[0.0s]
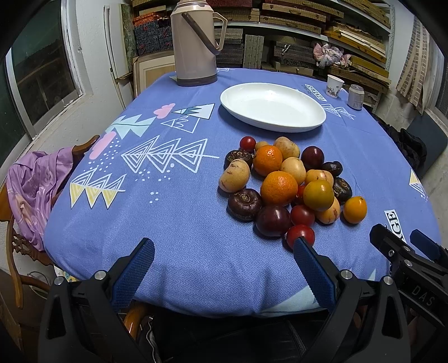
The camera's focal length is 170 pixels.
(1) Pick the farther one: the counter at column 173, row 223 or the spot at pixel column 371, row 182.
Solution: the spot at pixel column 371, row 182
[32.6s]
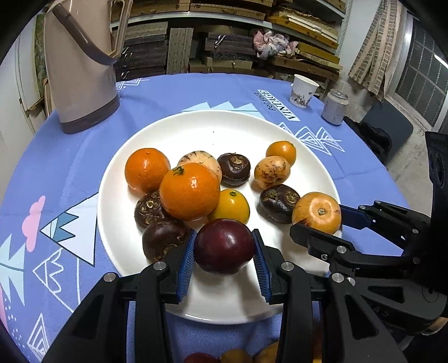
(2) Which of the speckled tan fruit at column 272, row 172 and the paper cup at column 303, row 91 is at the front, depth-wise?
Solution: the speckled tan fruit
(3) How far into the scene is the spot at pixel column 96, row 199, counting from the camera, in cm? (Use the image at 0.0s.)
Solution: 22.8 centimetres
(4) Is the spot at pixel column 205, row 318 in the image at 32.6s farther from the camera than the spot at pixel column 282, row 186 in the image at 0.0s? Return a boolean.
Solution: false
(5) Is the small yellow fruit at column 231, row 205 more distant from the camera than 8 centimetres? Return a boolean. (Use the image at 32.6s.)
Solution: true
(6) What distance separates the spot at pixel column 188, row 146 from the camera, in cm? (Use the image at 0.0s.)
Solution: 30.3 centimetres
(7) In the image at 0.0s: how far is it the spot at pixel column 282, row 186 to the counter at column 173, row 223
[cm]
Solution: 13.9 centimetres
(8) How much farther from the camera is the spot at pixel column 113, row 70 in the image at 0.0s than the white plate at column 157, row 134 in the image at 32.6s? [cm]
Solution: 80.1 centimetres
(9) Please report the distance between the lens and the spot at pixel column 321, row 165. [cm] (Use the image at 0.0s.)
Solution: 24.3 centimetres
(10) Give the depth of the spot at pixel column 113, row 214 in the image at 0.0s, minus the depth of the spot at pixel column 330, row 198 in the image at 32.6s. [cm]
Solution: 8.2 centimetres
